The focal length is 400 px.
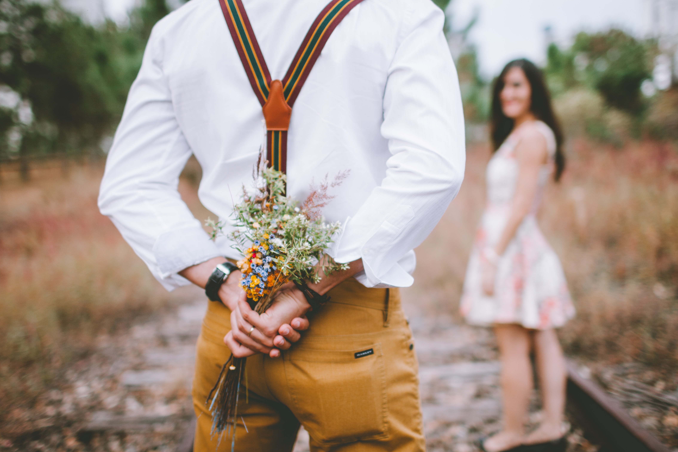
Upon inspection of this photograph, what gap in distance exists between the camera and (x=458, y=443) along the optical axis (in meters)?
2.74

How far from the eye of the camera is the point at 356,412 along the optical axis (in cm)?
108

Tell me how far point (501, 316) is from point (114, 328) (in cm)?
423

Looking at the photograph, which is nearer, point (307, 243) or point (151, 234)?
point (307, 243)

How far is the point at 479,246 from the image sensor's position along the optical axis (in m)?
2.66

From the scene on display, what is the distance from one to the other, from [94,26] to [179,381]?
47.9 feet

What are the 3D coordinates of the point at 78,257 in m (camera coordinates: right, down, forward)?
(-3.66, 0.45, 5.55)

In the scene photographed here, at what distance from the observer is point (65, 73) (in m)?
9.22

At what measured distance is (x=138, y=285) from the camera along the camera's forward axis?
211 inches

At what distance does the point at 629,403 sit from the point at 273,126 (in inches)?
133

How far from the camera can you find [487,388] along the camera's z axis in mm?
3363

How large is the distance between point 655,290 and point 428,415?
3.05m

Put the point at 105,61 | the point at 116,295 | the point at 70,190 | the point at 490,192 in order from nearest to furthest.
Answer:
the point at 490,192, the point at 116,295, the point at 70,190, the point at 105,61

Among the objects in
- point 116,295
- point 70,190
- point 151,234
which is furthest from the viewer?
point 70,190

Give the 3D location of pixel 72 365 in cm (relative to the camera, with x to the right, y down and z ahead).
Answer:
(-256, 134, 376)

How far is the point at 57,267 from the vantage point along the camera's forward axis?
503 cm

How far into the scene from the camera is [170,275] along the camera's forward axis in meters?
1.25

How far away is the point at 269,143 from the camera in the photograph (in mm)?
1140

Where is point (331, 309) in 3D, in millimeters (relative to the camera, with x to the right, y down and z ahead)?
(-23, 244, 1146)

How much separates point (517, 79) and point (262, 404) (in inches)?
95.7

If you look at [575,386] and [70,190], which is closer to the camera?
[575,386]

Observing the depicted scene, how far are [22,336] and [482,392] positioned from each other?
4.24 meters

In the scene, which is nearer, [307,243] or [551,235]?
[307,243]
